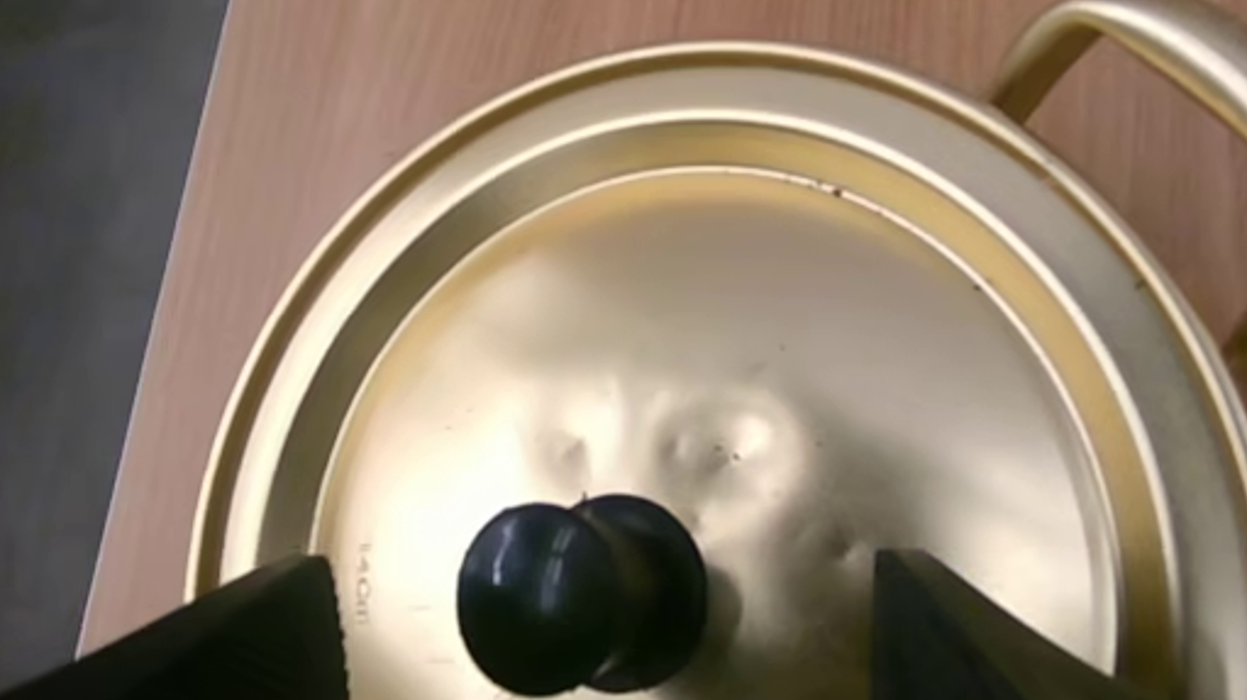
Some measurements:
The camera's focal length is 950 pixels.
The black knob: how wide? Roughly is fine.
22 mm

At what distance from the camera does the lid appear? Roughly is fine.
147 mm

